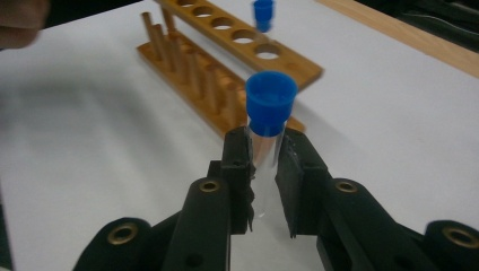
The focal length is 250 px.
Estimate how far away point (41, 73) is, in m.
0.325
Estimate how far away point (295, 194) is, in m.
0.080
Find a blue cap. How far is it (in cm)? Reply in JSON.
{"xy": [271, 87], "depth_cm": 6.4}
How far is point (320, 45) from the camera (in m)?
0.353
